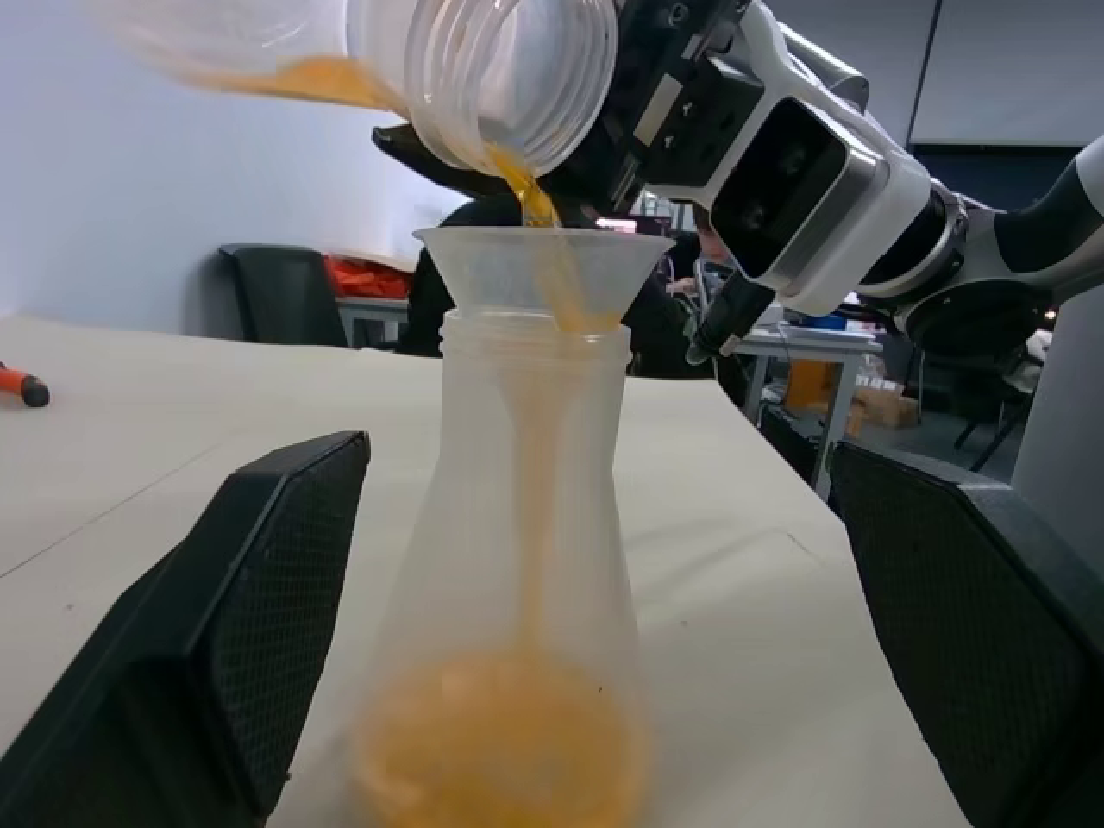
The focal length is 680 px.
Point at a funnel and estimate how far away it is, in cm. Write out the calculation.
Position in the image: (495, 268)
Edge pixels: (540, 315), (543, 229)
Size in pixels = sqrt((543 - 540)**2 + (315 - 229)**2) = 86 px
Physical size ~ 1.7 cm
Depth = focal length * physical size / size in pixels = 680 * 1.7 / 86 = 13.4 cm
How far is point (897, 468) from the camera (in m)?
0.083
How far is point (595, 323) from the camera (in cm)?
13.8
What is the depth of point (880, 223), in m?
0.179
